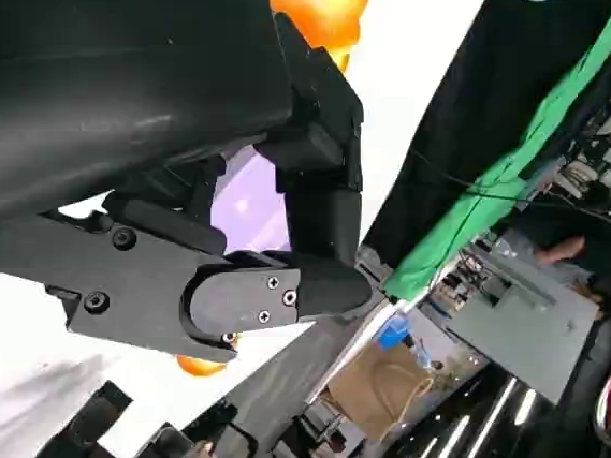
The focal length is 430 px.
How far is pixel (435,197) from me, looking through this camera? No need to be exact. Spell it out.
seventy-eight centimetres
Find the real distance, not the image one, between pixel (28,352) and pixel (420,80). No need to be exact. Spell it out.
forty-seven centimetres
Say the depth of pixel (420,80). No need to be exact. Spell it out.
fifty centimetres
